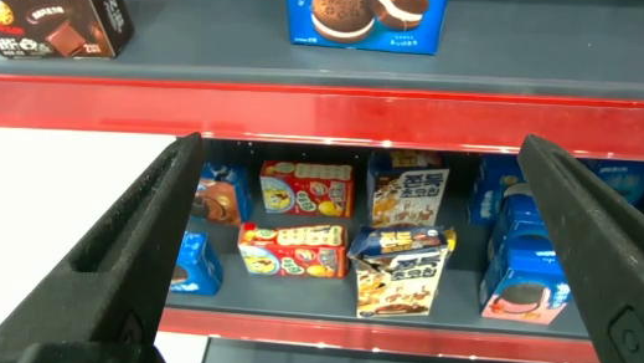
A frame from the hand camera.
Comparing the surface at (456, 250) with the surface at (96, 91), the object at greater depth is the surface at (456, 250).
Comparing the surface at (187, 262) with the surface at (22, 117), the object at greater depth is the surface at (187, 262).
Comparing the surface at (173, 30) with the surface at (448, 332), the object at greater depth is the surface at (448, 332).
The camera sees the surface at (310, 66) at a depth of 28 cm.
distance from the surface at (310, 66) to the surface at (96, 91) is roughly 15 cm
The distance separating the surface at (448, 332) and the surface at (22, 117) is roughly 54 cm.
